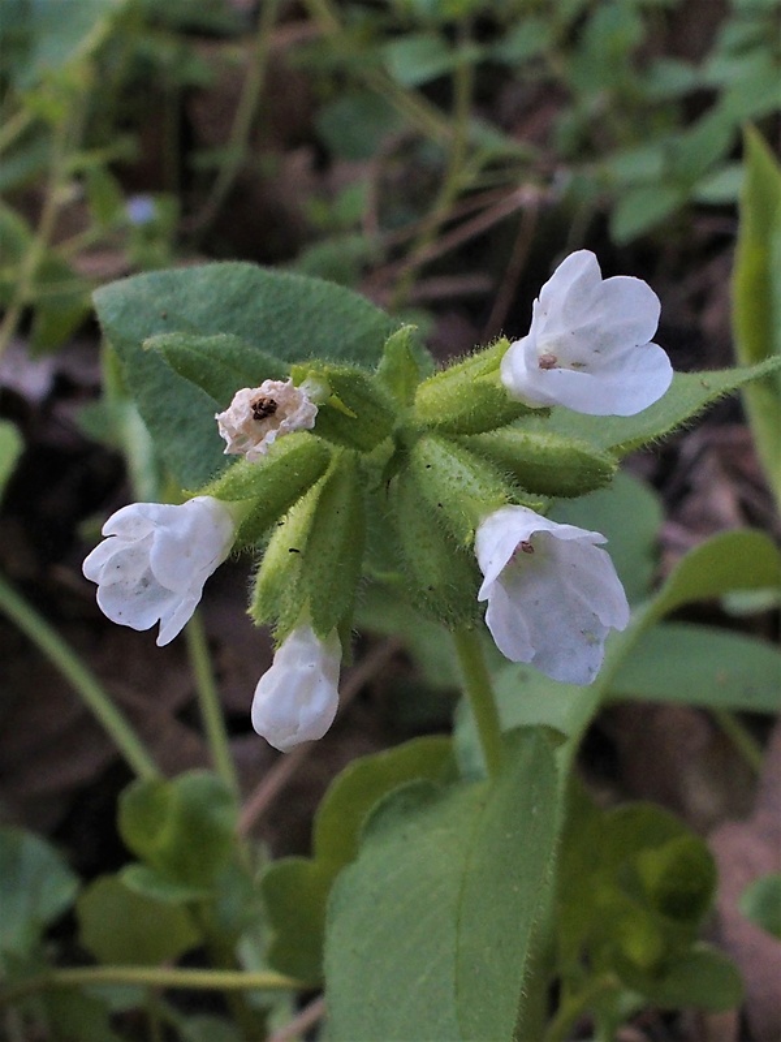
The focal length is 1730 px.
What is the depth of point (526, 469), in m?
0.111
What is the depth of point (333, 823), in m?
0.132
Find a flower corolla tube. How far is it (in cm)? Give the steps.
Location: (548, 593)
Endpoints: (500, 508), (595, 675)
Size in pixels = √((595 − 500)² + (675 − 508)²) = 192 px
True size ≈ 1.2 cm
Depth = focal length × true size ÷ size in pixels = 1730 × 1.2 ÷ 192 = 10.8 cm
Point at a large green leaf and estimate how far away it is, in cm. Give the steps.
Location: (237, 318)
Endpoints: (125, 373), (365, 300)
Size in pixels = √((365 − 125)² + (373 − 300)²) = 251 px
True size ≈ 1.8 cm
Depth = focal length × true size ÷ size in pixels = 1730 × 1.8 ÷ 251 = 12.4 cm
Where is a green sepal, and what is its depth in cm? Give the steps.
Location: (335, 546)
Endpoints: (323, 638), (346, 452)
Size in pixels = √((346 − 323)² + (638 − 452)²) = 187 px
True size ≈ 1.2 cm
Depth = focal length × true size ÷ size in pixels = 1730 × 1.2 ÷ 187 = 11.1 cm
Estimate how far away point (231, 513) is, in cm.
10.8
